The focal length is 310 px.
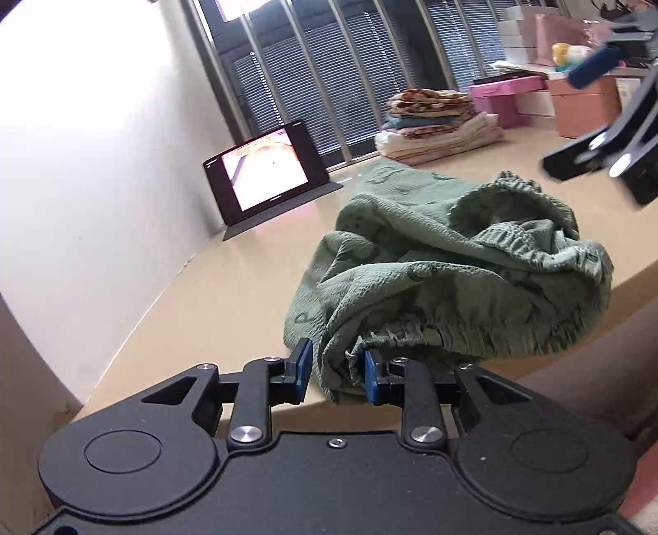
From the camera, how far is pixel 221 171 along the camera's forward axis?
2.322ft

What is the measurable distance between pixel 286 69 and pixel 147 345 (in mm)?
829

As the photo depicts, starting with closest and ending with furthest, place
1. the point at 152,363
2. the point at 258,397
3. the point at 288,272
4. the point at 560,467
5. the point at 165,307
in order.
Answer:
the point at 560,467
the point at 258,397
the point at 152,363
the point at 288,272
the point at 165,307

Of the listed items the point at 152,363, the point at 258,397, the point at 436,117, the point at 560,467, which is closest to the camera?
the point at 560,467

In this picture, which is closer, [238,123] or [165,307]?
[165,307]

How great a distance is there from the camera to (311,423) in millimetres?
171

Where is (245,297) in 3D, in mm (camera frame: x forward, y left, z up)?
(338, 105, -30)

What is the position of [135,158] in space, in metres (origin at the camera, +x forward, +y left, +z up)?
(0.487, 0.402, 0.222)

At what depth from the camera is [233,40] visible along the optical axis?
0.727 metres

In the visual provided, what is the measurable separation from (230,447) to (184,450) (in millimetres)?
10

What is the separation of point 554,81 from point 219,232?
82.9 centimetres

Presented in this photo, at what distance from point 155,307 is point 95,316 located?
120mm

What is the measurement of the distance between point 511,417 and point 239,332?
0.840 ft

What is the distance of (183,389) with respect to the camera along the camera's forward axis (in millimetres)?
79

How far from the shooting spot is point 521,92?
55.8 centimetres

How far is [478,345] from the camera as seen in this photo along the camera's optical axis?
0.133 m

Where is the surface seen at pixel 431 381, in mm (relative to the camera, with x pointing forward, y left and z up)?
(86, -28, -33)

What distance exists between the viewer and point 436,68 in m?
0.775

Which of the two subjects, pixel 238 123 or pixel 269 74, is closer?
pixel 269 74

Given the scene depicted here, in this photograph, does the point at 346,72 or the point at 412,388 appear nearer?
the point at 412,388

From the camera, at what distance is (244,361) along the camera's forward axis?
23.4 cm

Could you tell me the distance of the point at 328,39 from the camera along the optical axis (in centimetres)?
72.2

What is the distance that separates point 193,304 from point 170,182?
372 mm
